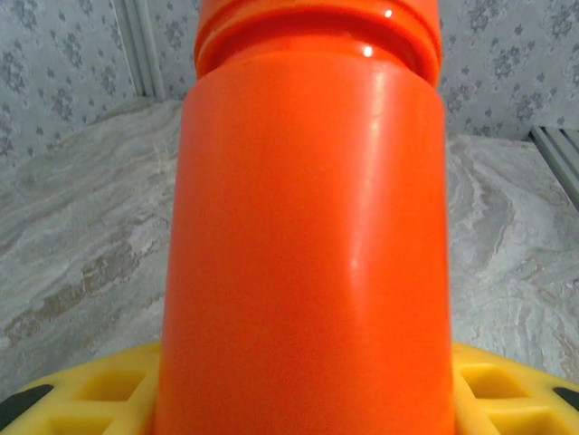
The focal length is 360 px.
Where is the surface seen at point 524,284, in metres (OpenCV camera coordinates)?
(0.215, 0.062, 0.328)

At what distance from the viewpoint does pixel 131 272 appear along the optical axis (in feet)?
1.074

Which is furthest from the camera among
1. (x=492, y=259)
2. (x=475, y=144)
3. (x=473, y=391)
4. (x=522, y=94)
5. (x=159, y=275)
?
(x=522, y=94)

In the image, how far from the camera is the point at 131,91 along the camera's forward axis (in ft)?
2.283

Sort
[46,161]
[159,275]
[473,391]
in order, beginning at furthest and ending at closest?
[46,161], [159,275], [473,391]

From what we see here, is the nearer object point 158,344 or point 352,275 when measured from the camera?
point 352,275

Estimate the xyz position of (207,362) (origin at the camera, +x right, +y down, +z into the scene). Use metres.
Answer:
(-0.012, 0.021, 0.051)

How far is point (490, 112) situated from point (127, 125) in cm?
61.4

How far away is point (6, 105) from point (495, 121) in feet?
2.458

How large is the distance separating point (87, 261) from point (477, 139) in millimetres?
565

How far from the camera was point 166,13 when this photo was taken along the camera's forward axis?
2.085 feet

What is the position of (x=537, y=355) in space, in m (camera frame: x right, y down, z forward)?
(0.188, 0.106, 0.271)

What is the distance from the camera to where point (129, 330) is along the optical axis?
0.280 metres

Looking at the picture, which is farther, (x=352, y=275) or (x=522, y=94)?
(x=522, y=94)

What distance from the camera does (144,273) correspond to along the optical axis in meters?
0.327

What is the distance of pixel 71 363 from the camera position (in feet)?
0.844

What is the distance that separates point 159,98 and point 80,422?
2.530 ft

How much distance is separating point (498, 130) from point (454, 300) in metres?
0.449

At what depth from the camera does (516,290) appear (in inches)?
12.68

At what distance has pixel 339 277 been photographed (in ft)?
0.161

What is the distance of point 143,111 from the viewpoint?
0.616 m

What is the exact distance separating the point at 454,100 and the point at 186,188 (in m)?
0.661

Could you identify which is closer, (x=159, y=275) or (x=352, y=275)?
(x=352, y=275)
